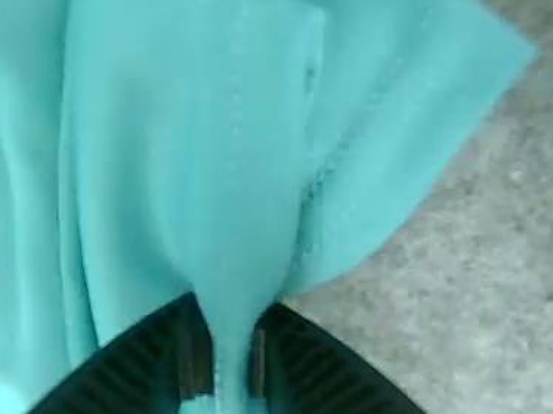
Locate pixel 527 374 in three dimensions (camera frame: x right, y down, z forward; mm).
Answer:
(62, 42, 168)

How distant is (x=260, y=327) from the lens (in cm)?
12.7

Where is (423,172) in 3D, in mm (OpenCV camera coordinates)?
(29, -7, 134)

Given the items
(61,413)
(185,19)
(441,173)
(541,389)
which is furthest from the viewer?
(541,389)

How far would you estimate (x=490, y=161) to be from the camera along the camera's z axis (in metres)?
0.141

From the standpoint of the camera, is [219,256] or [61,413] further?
[219,256]

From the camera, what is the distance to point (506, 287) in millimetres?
156

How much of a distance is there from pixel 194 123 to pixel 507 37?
6.2 centimetres

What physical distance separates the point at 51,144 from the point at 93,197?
1.3 cm

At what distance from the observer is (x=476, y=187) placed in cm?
14.4

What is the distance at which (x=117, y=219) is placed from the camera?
0.134 metres

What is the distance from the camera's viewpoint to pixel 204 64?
12.3 cm

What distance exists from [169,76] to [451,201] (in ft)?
0.217

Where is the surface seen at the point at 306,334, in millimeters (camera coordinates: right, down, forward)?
(5, 23, 120)

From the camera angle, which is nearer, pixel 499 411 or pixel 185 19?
pixel 185 19

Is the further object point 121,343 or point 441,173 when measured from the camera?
point 441,173

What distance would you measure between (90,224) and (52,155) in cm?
1.5

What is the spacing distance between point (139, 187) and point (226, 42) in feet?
0.111

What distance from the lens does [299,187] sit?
0.432 feet

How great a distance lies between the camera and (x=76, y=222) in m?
0.136

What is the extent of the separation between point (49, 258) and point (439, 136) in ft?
0.275

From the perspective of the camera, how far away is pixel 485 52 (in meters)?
0.126

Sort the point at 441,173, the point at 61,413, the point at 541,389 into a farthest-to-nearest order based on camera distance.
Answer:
the point at 541,389 > the point at 441,173 > the point at 61,413
